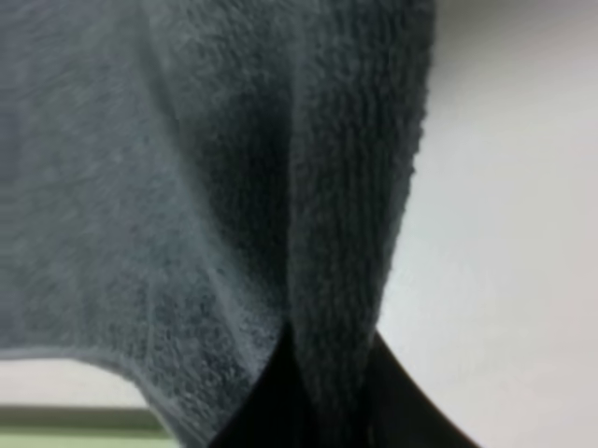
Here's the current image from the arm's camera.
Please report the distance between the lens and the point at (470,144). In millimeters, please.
Roughly 232mm from the viewpoint.

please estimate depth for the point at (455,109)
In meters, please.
Estimated at 0.229m.

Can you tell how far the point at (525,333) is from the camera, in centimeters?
Around 25.4cm.

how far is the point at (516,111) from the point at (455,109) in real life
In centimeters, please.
I'd say 2.3cm.

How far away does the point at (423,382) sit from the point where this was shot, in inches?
Around 10.6in.

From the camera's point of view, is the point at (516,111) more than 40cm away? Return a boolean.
False

